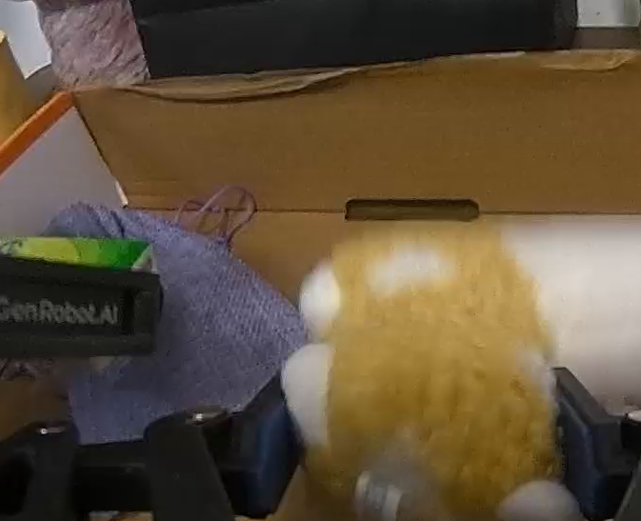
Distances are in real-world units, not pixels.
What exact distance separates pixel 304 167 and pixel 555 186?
0.351 feet

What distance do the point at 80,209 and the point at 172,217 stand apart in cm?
5.4

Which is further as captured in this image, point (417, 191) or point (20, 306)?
point (417, 191)

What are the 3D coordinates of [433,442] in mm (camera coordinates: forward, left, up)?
(113, -18, -30)

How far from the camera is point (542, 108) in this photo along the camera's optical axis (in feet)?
0.811

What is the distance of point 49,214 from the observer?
0.316 meters

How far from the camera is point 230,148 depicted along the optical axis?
31.3 centimetres

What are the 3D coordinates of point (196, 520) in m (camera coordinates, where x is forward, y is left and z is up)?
(0.072, 0.014, -0.028)

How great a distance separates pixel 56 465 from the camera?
8.3 cm

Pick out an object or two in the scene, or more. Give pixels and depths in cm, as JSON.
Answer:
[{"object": "plush toy", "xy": [445, 376], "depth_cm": 11.7}]

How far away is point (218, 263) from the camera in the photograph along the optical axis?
276 mm

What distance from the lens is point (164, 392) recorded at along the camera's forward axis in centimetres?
23.6

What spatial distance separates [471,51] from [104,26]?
0.268m

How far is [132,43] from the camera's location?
0.479 m

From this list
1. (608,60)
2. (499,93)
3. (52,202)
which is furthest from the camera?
(52,202)

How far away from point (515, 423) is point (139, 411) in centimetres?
15.4

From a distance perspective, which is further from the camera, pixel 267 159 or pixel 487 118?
pixel 267 159

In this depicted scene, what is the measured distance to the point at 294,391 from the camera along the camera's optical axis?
123 millimetres
